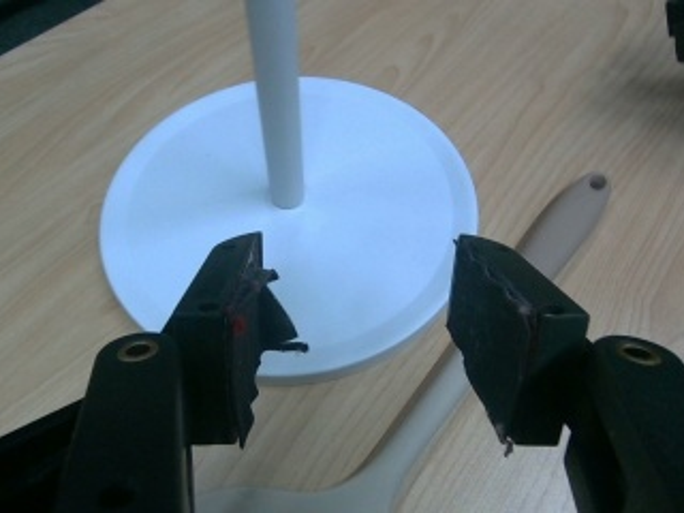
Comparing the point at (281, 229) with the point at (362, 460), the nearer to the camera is the point at (362, 460).
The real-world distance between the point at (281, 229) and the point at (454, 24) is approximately 0.242 m.
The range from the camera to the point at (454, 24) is 0.373 m.
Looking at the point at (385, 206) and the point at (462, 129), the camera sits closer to the point at (385, 206).
